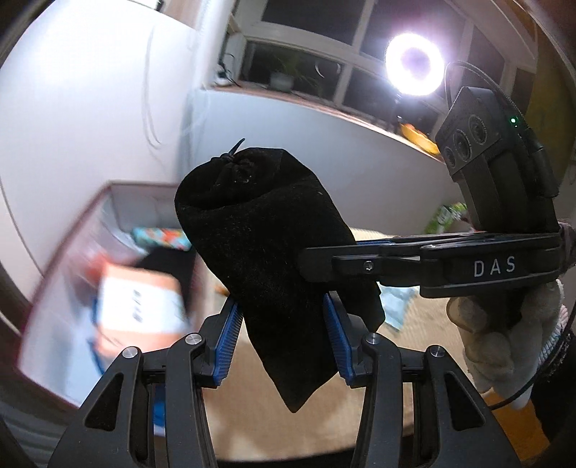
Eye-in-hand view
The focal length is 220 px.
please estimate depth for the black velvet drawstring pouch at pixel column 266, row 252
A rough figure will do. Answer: 11 cm.
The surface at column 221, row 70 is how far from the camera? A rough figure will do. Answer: 73 cm.
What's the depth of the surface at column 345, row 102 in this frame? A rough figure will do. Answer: 121 cm.
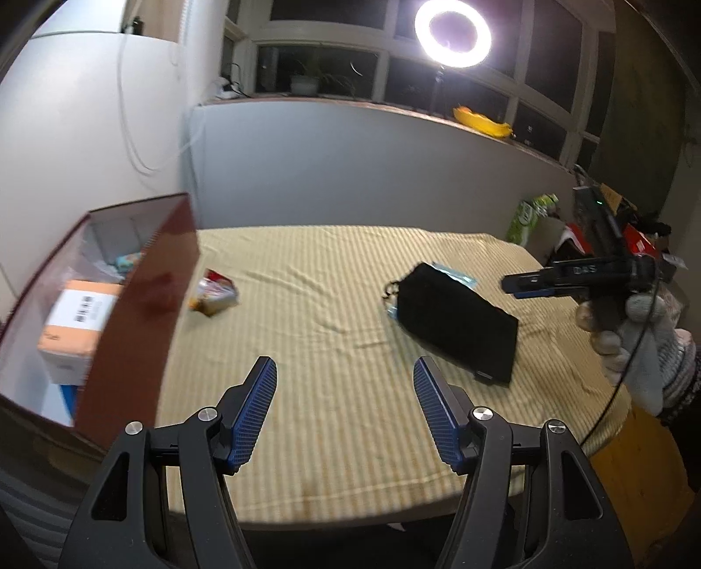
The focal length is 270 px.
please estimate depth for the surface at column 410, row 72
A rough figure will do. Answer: 105 cm.
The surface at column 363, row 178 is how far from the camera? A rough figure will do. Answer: 73 cm.
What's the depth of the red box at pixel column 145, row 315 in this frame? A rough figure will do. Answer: 19 cm.
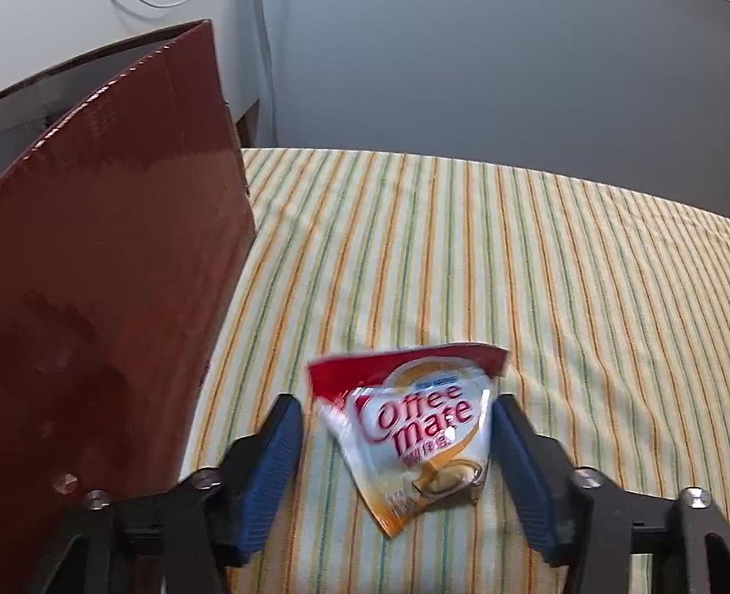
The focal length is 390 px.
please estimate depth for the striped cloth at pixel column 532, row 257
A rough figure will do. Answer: 16 cm.
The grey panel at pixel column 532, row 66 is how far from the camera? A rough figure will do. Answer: 43 cm.
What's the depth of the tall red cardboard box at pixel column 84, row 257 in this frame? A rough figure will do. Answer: 7 cm.
